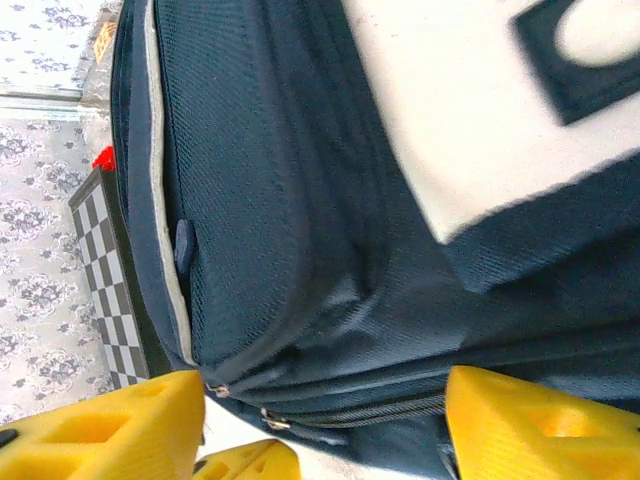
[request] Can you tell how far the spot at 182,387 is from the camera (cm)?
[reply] 8.2 centimetres.
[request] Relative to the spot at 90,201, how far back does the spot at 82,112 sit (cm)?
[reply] 9.3 centimetres.
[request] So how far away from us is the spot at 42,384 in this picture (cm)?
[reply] 55.0 centimetres.
